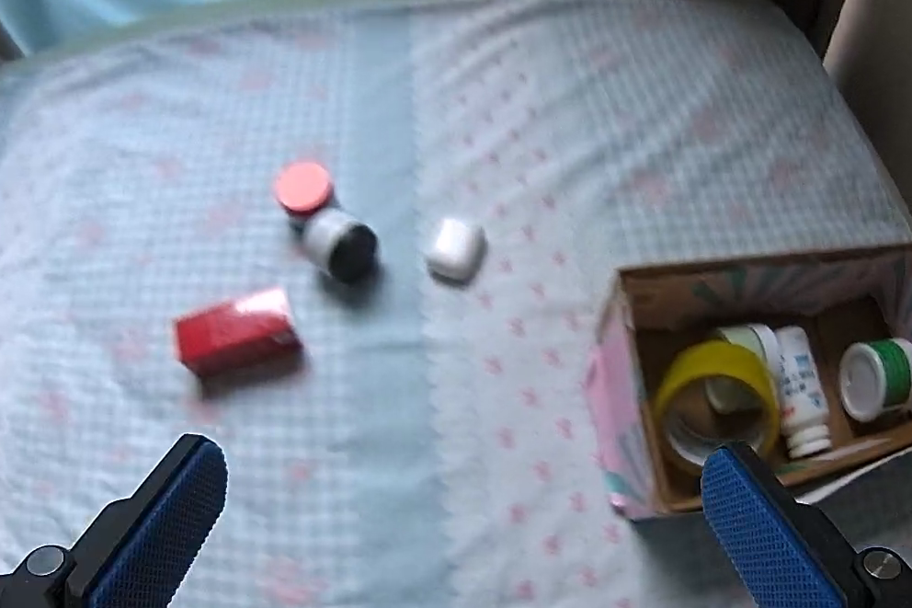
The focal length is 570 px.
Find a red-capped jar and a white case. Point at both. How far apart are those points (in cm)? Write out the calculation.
Red-capped jar: pixel (303, 189), depth ~ 50.5 cm
White case: pixel (455, 250), depth ~ 49.6 cm
Offset across the image ~ 15.2 cm
Depth offset = 50.5 - 49.6 = 0.9 cm
Total distance = sqrt(offset across the image**2 + depth offset**2) = sqrt(15.2**2 + 0.9**2) = 15.2 cm
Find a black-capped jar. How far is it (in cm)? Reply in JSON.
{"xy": [343, 246], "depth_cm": 46.8}
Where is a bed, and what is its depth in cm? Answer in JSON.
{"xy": [375, 593], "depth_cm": 37.0}
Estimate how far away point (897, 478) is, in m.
0.39
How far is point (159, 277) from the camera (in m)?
0.50
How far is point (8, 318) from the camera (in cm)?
47.2
